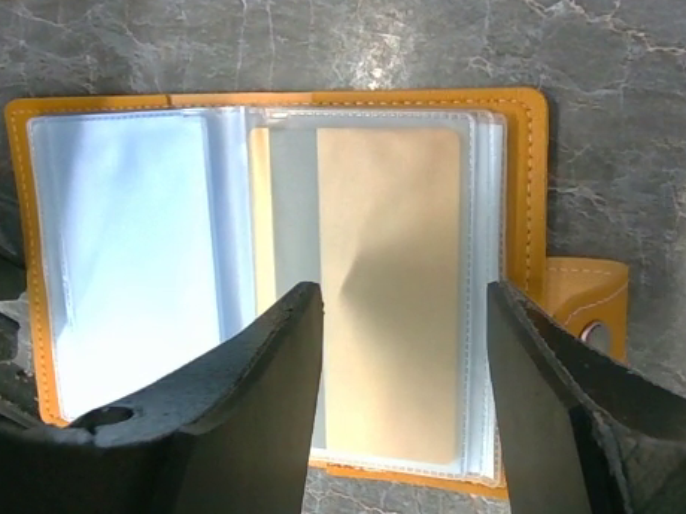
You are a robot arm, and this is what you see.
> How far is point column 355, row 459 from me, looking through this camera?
0.180 m.
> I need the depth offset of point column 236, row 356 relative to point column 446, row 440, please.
-0.069 m.
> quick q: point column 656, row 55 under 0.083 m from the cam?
No.
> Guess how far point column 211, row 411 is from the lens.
0.079 m.
